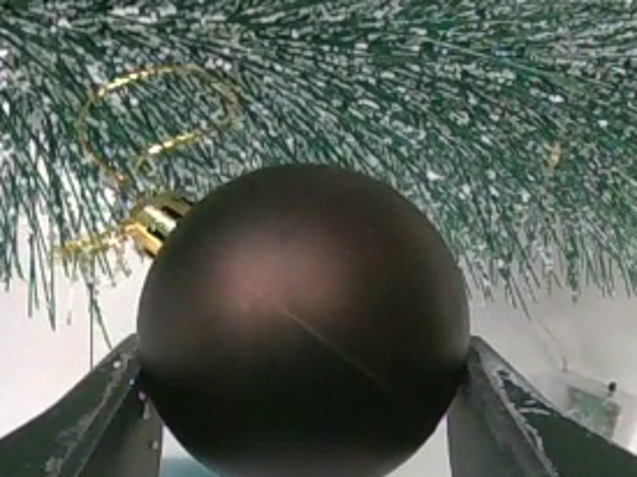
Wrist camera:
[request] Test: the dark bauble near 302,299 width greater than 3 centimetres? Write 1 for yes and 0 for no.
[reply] 1
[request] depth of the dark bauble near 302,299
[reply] around 12.0 centimetres
